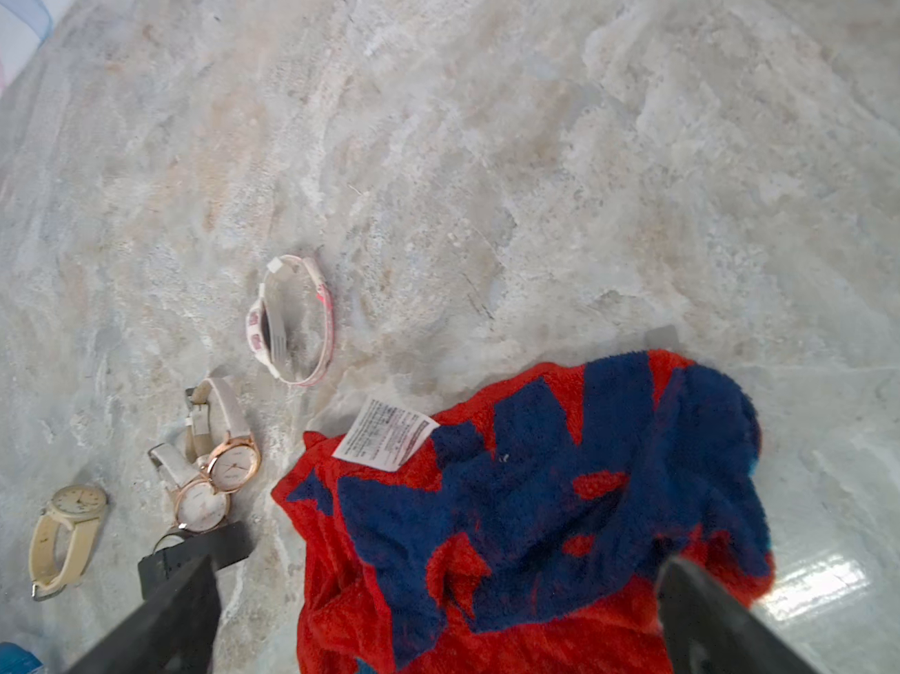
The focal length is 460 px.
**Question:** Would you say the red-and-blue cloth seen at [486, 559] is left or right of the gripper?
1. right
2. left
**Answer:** 1.

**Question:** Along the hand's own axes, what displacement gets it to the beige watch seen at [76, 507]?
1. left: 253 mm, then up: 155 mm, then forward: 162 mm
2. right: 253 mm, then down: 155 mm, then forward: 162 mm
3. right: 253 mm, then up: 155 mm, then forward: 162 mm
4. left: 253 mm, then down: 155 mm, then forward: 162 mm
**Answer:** 4.

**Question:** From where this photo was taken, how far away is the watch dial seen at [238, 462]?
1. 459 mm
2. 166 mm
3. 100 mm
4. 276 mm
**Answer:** 4.

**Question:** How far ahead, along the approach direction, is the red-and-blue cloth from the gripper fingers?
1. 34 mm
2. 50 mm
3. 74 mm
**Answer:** 3.

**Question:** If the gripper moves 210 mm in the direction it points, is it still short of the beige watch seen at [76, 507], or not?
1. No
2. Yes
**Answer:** 1.

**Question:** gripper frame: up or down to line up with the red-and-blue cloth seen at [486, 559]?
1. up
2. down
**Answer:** 2.

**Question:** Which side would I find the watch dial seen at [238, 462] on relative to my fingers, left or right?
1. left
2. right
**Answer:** 1.

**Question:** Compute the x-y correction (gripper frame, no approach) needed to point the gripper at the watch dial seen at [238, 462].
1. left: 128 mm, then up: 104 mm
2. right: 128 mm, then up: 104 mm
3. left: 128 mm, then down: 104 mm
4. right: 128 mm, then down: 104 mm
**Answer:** 3.

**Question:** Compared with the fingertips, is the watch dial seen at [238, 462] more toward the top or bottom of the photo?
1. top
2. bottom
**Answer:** 1.

